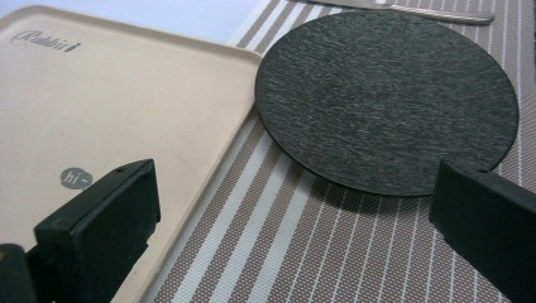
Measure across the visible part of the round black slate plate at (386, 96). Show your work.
Actual size ≈ 20.4 cm
Opposite edges: (257, 74), (515, 131)
Size in pixels = √((515 - 257)² + (131 - 74)²) = 264 px
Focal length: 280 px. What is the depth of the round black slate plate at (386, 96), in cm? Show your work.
Distance = focal length × actual size / size in pixels = 280 × 20.4 / 264 = 21.6 cm
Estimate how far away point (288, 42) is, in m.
0.271
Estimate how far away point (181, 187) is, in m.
0.220
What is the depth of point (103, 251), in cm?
6.3
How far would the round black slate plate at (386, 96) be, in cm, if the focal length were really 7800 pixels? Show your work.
Distance = focal length × actual size / size in pixels = 7800 × 20.4 / 264 = 602.7 cm
